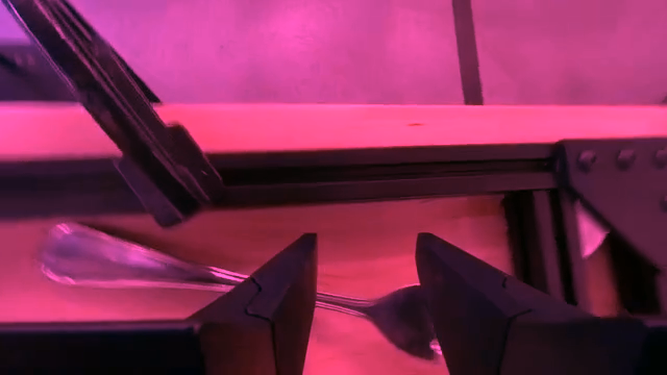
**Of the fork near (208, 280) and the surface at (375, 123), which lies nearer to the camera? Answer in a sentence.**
Looking at the fork near (208, 280) and the surface at (375, 123), the camera sits closer to the fork near (208, 280).

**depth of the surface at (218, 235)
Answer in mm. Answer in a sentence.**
The range from the camera to the surface at (218, 235) is 127 millimeters.

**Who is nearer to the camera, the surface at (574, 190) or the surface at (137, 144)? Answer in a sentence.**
Between the surface at (574, 190) and the surface at (137, 144), the one closer to the camera is the surface at (137, 144).

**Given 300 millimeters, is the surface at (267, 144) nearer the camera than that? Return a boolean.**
True

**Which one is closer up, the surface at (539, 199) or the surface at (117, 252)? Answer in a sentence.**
In the comparison between the surface at (539, 199) and the surface at (117, 252), the closer to the camera is the surface at (117, 252).

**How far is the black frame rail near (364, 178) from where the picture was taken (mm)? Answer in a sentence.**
The photo places the black frame rail near (364, 178) at a depth of 128 millimeters.

